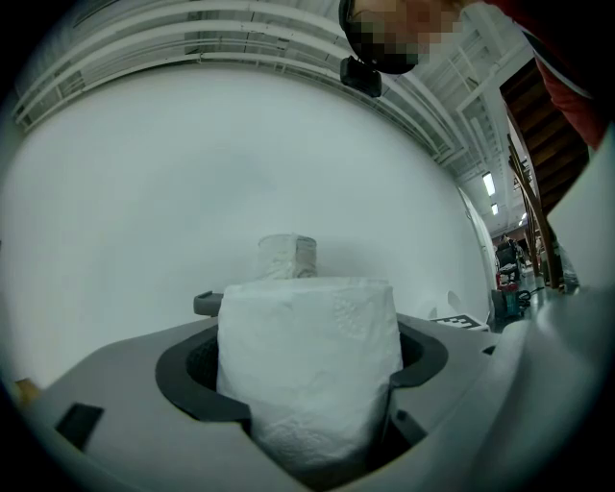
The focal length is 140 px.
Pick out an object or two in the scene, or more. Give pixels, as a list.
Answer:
- full paper roll (307, 356)

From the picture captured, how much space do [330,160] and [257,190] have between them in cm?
30.7

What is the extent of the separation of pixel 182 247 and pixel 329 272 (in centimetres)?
32.6

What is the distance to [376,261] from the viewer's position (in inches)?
16.05

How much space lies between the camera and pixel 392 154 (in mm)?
774

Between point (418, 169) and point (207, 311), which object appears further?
point (418, 169)

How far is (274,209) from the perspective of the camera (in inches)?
13.34

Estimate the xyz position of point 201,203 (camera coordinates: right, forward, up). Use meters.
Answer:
(-0.237, 0.279, 0.094)

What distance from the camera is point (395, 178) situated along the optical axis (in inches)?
25.66

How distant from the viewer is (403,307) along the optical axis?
1.312ft

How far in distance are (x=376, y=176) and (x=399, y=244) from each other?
32.0 cm

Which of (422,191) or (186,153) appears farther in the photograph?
(422,191)

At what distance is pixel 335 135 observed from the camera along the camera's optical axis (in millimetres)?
576

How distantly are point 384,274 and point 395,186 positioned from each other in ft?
1.547

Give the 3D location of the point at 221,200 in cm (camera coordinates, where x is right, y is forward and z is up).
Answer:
(-19.5, 29.8, 10.3)

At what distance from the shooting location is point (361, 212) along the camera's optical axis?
0.450 meters

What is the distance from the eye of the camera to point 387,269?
41.8 cm

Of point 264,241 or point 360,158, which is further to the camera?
point 360,158
